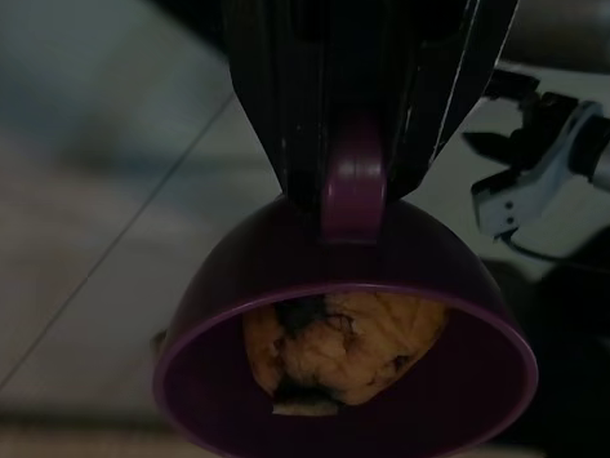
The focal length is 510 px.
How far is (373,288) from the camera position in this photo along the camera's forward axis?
84 millimetres

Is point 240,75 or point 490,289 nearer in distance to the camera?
point 240,75

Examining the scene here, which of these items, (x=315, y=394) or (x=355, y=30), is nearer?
(x=355, y=30)

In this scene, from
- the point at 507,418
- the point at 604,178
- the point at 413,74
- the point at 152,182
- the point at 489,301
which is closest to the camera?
the point at 413,74

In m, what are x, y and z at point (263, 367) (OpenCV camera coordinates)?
(-0.012, 0.041, 0.150)

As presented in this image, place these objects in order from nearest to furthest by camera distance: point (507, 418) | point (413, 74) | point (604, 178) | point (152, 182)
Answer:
point (413, 74)
point (507, 418)
point (604, 178)
point (152, 182)

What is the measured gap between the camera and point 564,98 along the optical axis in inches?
16.19

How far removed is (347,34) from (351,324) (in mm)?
83

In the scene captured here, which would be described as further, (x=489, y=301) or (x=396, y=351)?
(x=396, y=351)

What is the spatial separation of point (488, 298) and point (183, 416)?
0.09 meters

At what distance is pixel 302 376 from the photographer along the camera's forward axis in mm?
147

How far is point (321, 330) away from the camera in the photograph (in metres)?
0.14

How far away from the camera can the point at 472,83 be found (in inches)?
2.76

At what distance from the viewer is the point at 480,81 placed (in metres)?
0.07

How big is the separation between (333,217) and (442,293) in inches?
0.93

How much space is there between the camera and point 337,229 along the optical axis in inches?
3.36

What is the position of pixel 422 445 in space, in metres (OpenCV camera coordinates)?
(0.036, 0.066, 0.151)

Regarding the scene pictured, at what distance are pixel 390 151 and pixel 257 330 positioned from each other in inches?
3.43

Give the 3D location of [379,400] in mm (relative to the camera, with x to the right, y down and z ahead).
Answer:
(25, 57, 164)

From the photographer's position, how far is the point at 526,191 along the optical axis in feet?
1.31

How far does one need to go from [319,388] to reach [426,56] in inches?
4.21

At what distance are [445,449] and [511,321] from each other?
0.203 feet

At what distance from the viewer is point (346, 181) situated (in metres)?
0.08
